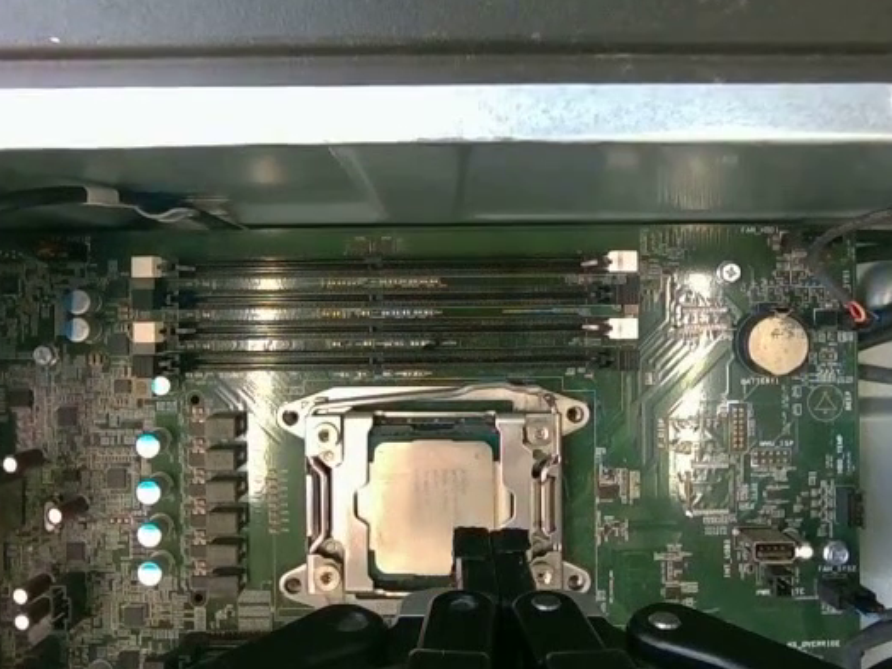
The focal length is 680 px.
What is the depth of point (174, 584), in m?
0.22
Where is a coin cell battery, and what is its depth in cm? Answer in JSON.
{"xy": [775, 339], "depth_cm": 22.0}
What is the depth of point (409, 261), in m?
0.22
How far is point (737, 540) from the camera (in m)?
0.22
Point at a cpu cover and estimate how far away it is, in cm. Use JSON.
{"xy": [332, 482], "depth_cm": 21.8}
